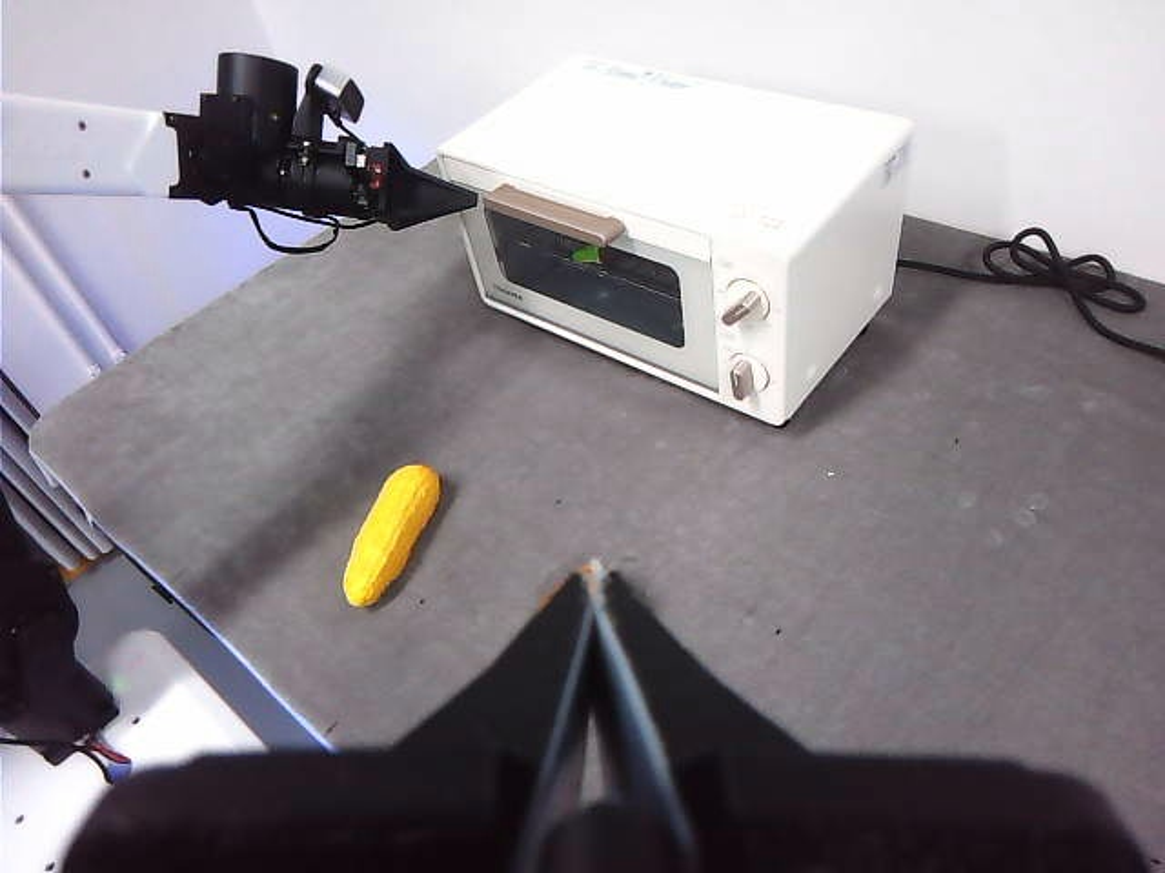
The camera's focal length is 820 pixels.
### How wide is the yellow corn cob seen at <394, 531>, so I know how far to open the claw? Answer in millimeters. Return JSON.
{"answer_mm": 47}

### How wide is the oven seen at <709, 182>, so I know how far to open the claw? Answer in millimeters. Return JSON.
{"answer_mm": 263}

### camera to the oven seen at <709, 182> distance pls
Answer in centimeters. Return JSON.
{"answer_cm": 63.7}

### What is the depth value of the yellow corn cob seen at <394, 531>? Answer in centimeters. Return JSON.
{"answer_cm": 66.2}

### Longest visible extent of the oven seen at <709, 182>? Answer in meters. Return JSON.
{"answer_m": 0.380}

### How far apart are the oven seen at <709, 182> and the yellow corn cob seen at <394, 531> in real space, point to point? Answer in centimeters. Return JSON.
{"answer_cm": 37.2}

